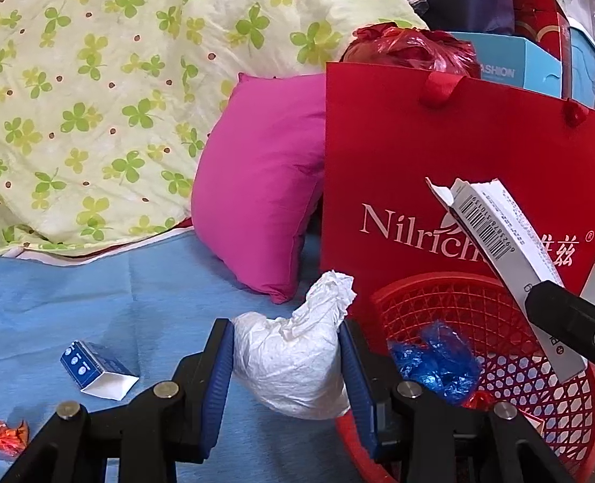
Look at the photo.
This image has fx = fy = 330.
The red basket at x=471, y=302 — depth, in centimetres? Roughly is fine. about 30 centimetres
Is the spot at x=293, y=208 more remote from the camera than the red bag at x=471, y=154? yes
Need to know the nearer one: the spot at x=318, y=320 or the spot at x=448, y=300. the spot at x=318, y=320
Find the depth of the spot at x=353, y=94. Measure in centimetres. Roughly is fine. about 27 centimetres
how far between the red bag at x=471, y=154 and the red basket at x=471, y=302
Measure in centimetres. Roughly is fine. about 15 centimetres
